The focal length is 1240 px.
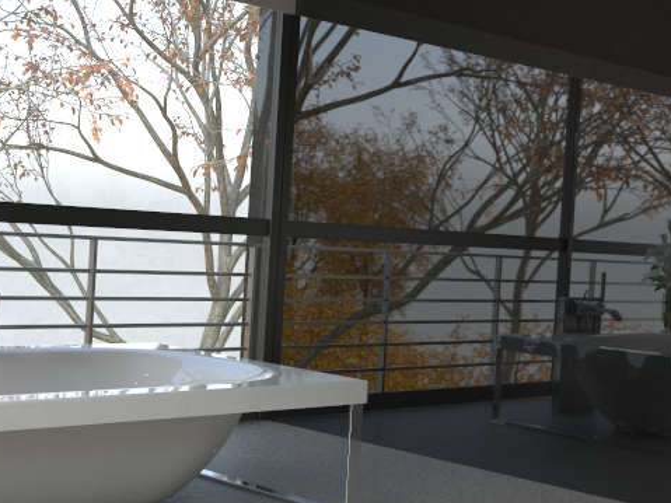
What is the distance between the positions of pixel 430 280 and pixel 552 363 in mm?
798

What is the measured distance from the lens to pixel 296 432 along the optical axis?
636cm

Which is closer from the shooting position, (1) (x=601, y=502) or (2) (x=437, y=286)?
(1) (x=601, y=502)

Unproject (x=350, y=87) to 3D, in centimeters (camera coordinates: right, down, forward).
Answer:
(8, -83, 632)

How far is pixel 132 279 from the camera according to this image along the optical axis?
25.9ft

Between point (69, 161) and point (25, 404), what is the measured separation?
412 centimetres

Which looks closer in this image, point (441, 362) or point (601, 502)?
point (601, 502)

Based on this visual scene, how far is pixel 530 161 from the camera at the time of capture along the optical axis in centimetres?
547

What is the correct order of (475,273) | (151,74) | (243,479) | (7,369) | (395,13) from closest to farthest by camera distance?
(7,369), (243,479), (475,273), (395,13), (151,74)

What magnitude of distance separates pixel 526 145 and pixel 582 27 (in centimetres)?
57

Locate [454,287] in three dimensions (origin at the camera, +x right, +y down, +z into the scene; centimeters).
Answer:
(55, 17, 577)

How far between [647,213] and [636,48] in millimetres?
687

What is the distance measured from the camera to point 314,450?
586 centimetres

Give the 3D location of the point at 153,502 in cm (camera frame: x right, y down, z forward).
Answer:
(-64, 89, 440)

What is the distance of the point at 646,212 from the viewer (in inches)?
198

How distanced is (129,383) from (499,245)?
69.1 inches

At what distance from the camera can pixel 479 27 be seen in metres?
5.71

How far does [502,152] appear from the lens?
5.59 m

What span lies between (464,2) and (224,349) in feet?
17.6

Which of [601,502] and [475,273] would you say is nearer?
[601,502]

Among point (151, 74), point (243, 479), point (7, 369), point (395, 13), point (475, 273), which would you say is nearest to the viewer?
point (7, 369)

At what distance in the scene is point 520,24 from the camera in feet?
18.2

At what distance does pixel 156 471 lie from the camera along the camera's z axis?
4.25 metres
